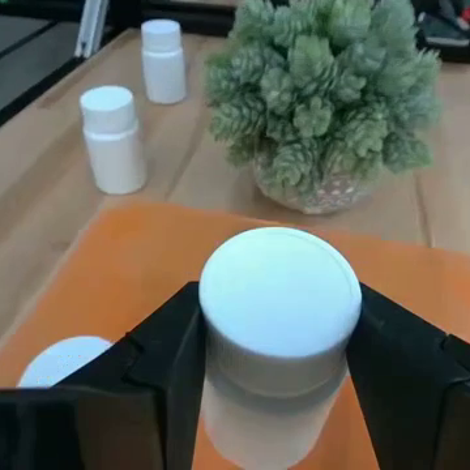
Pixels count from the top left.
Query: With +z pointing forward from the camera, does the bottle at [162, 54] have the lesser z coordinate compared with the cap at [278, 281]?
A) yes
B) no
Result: B) no
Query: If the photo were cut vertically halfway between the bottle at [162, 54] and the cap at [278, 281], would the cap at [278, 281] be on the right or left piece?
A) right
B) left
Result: A) right
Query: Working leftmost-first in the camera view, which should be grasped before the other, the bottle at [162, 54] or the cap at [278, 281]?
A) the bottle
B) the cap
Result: A) the bottle
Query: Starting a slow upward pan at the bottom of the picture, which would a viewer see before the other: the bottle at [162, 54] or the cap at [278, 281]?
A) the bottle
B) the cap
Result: B) the cap
